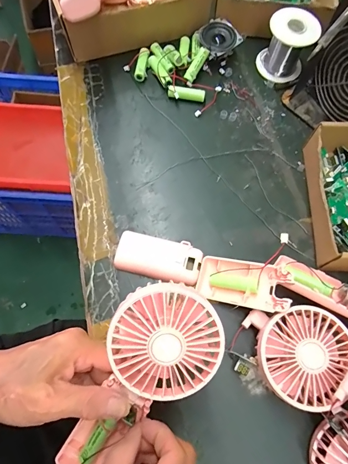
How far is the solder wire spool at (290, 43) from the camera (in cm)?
43.2
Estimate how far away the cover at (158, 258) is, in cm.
34.5
